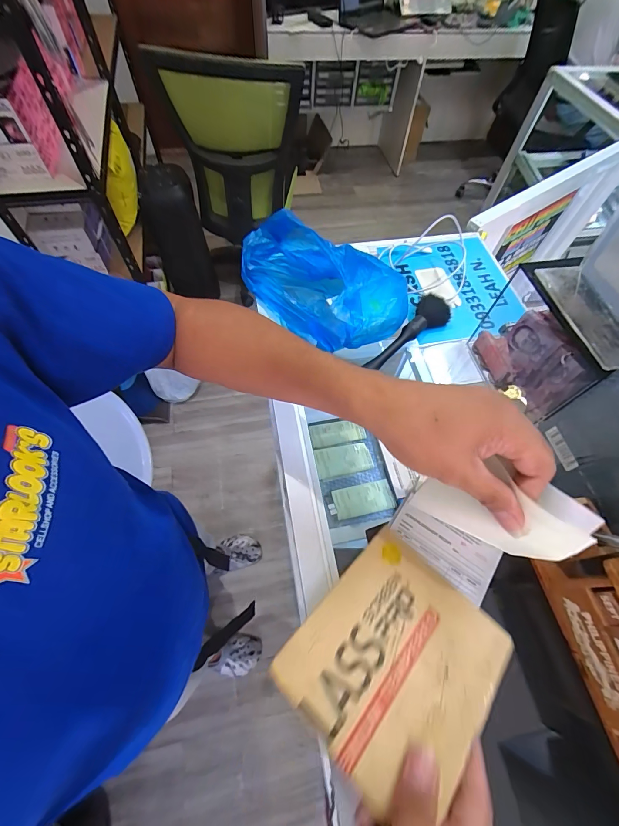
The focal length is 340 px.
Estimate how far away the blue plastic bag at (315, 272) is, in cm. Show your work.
Edges: (243, 239), (402, 325)
True size ≈ 25.5 cm
Apparent size = √((402 − 243)² + (325 − 239)²) = 181 px
Depth = focal length × true size ÷ apparent size = 340 × 25.5 ÷ 181 = 47.9 cm
